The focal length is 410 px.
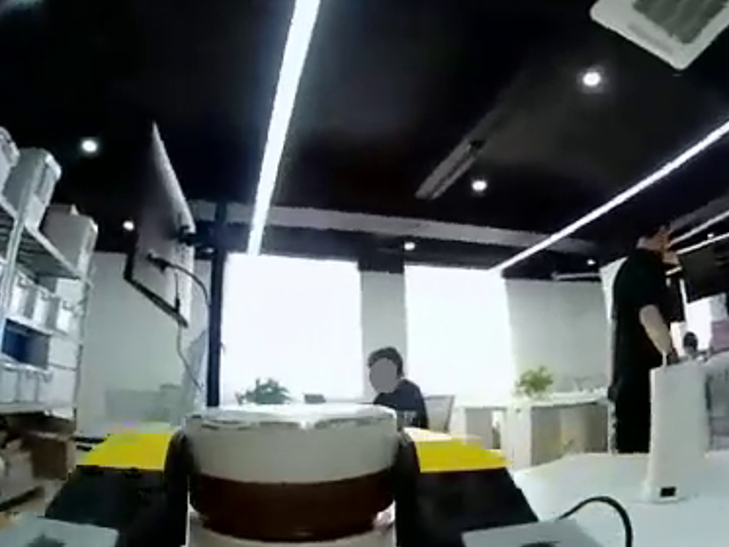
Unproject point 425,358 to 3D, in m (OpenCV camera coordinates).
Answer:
(0.748, 1.016, 4.889)

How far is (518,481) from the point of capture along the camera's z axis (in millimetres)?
777

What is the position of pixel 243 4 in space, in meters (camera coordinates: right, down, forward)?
(-0.622, -1.522, 1.904)

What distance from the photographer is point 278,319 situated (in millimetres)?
4500

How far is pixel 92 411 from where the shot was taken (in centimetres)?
337.5

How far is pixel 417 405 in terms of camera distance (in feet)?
8.57

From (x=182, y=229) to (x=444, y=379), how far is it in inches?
171.58

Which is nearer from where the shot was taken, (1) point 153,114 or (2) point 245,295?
(1) point 153,114

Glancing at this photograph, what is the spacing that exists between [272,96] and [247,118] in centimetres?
31.6

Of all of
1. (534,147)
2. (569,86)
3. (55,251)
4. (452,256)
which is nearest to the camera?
(55,251)

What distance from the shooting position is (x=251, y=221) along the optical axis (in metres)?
4.19

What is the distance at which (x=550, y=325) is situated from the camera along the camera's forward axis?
5.52 m

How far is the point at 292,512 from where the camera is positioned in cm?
8.5

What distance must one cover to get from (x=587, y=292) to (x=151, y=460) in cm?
683.3

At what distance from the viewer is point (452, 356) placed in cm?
499.3

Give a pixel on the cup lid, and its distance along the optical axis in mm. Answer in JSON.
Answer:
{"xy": [290, 448], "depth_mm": 88}

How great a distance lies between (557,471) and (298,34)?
6.617ft

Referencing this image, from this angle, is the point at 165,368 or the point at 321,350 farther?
the point at 321,350
